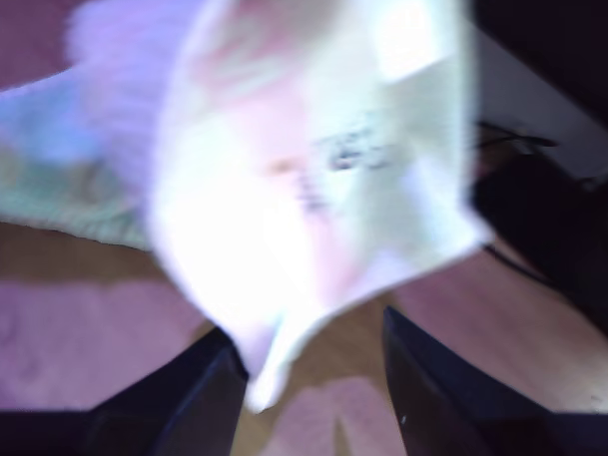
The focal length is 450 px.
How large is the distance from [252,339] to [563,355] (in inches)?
11.67

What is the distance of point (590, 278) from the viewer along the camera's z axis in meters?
0.383

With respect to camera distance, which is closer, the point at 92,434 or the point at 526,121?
the point at 92,434

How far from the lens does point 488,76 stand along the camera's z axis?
496 millimetres

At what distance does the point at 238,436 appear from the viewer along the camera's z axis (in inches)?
7.98

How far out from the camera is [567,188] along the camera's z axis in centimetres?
47.1

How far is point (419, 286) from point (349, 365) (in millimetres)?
89

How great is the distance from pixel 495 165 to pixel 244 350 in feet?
1.381

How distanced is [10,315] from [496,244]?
33.8 centimetres

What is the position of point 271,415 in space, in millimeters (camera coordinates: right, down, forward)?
(-16, 89, 215)

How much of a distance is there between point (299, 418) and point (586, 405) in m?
0.208

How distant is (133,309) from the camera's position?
222 millimetres

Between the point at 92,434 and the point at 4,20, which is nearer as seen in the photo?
the point at 92,434

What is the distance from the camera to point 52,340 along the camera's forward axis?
0.655 feet

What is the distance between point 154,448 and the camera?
70 millimetres

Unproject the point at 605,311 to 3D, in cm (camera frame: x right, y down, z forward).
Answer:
(24.3, 6.8, 36.2)

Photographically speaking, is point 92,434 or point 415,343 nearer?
point 92,434

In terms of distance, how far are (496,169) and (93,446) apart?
18.15 inches

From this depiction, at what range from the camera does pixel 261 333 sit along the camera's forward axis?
112mm

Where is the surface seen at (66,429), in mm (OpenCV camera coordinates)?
(-29, 24, 55)

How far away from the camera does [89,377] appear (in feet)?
0.642

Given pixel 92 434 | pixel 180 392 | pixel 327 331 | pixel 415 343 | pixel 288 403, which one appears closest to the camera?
pixel 92 434

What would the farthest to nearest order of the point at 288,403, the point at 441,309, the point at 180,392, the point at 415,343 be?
1. the point at 441,309
2. the point at 288,403
3. the point at 415,343
4. the point at 180,392
